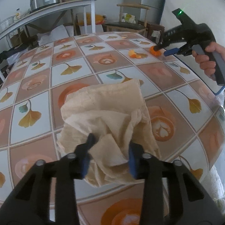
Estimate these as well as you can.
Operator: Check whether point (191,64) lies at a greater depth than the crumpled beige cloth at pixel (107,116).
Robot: yes
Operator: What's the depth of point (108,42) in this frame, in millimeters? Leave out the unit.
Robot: 325
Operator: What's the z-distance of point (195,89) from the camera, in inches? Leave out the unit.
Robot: 7.7
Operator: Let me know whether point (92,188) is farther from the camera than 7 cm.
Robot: yes
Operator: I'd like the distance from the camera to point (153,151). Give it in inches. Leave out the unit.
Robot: 4.4
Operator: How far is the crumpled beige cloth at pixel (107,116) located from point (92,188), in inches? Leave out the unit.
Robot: 3.3
